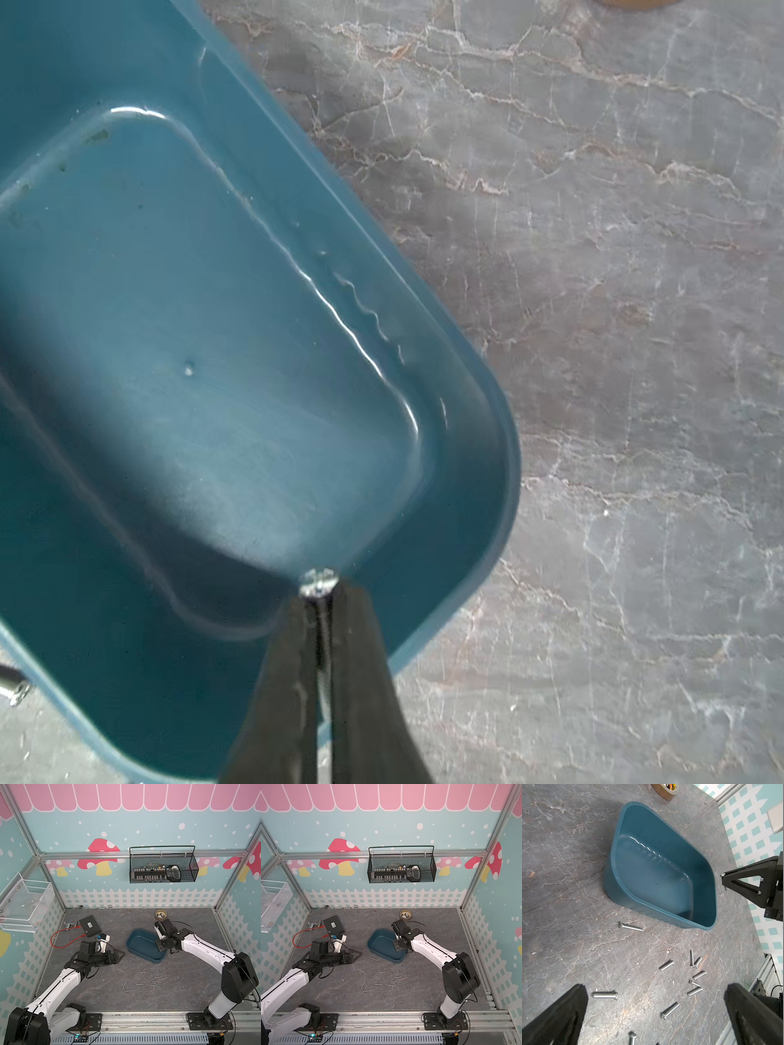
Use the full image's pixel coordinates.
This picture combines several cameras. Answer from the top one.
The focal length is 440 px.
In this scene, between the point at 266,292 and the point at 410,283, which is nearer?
the point at 410,283

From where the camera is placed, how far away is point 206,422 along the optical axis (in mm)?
191

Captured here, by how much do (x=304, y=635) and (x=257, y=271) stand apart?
15.6 cm

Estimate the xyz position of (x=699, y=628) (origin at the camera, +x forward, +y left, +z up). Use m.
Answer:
(0.247, -0.148, -0.108)

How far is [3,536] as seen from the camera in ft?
0.436

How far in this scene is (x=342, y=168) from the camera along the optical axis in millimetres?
209

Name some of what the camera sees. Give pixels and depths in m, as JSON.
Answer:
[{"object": "box", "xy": [179, 380], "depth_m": 0.188}]

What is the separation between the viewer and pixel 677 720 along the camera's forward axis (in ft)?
0.801

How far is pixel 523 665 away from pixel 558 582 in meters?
0.040

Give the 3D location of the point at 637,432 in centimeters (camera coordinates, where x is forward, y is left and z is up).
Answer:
(24.0, -11.8, -1.8)

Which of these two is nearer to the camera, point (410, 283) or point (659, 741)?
point (410, 283)

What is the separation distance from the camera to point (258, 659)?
0.600ft

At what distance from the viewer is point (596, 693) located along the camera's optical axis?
0.772 ft

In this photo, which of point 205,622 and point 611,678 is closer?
point 205,622

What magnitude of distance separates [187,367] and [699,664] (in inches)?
11.17

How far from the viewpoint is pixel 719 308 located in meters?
0.251

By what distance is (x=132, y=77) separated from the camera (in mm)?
172

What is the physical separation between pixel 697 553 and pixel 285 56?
304 mm
